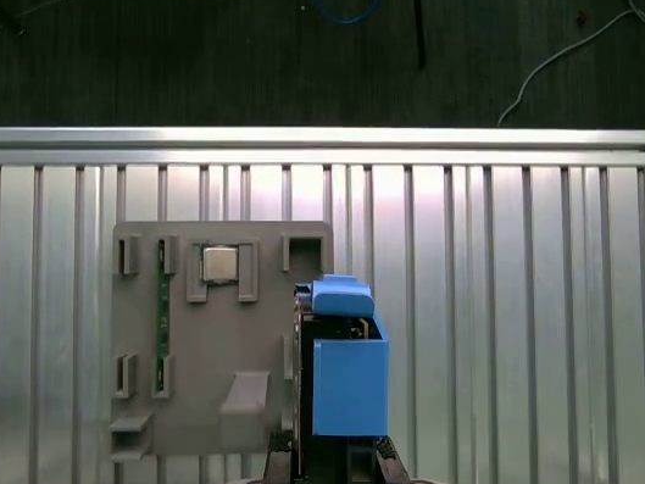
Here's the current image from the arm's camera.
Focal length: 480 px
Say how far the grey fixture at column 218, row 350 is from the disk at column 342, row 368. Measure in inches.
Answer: About 13.8in.
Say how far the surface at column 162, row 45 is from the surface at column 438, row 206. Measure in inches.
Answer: About 42.8in.
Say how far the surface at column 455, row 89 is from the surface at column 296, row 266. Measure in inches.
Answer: About 41.9in.
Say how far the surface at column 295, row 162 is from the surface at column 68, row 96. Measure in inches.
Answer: About 41.8in.
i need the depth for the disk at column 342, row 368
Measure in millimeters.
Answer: About 114mm.
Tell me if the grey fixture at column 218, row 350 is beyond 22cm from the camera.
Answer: Yep.
